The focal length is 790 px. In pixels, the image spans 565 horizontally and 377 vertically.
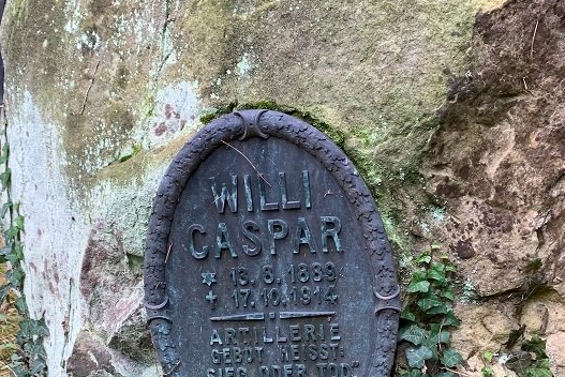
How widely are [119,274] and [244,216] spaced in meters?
0.42

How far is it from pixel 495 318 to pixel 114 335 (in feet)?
3.51

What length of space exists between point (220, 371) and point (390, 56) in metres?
0.98

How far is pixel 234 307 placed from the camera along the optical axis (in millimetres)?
2198

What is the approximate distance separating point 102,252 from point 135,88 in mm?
476

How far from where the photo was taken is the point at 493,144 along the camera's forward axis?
6.88 ft

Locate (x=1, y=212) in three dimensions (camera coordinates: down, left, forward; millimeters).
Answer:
(89, 1026, 2889)

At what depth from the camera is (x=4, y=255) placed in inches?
111

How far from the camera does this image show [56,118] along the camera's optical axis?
94.6 inches

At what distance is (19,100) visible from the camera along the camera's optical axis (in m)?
2.58

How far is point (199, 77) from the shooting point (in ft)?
7.11

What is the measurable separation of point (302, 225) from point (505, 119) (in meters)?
0.59

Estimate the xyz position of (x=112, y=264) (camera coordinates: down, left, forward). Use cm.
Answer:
(22, 49, 227)

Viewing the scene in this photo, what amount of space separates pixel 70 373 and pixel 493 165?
133 cm

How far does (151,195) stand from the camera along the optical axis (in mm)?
2199

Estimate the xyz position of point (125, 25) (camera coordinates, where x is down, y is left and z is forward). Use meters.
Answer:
(-0.46, 0.44, 2.26)

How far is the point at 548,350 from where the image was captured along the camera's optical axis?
86.6 inches

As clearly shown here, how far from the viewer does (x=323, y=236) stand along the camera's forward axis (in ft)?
6.98
